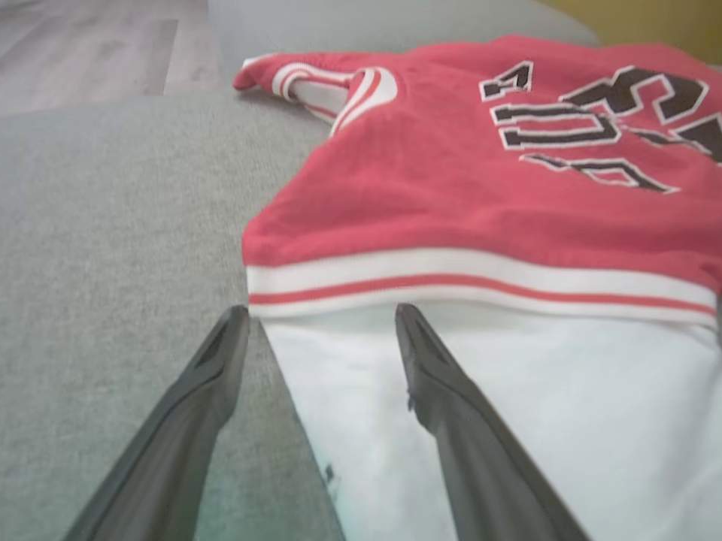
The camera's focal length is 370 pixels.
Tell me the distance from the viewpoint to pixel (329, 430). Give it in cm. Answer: About 9.9cm
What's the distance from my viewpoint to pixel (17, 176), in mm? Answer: About 181mm
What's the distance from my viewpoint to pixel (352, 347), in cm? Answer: About 11.5cm
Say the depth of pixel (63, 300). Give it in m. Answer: About 0.122m
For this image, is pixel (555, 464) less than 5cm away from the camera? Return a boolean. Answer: False
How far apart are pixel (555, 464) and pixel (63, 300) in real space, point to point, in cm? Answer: About 16.7cm
